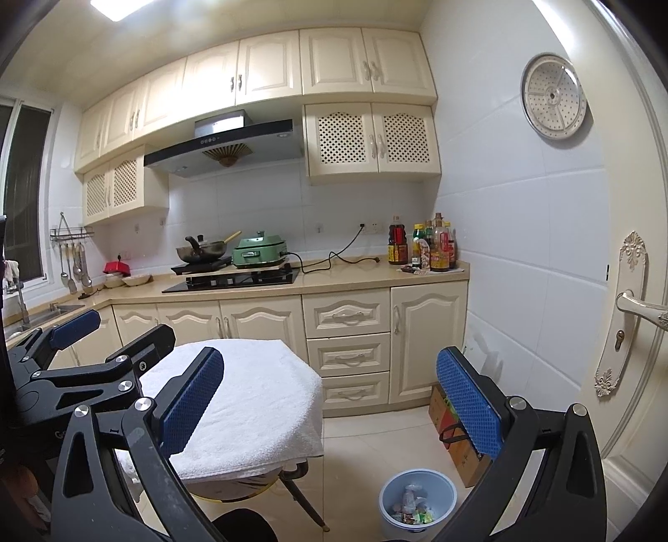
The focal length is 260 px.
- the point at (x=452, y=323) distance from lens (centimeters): 116
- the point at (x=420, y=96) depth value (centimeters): 107
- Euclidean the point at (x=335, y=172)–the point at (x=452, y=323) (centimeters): 97
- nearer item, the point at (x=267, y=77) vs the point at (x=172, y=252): point at (x=267, y=77)
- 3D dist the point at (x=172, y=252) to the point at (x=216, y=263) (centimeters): 66
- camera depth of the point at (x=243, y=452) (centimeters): 32
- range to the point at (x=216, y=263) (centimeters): 126
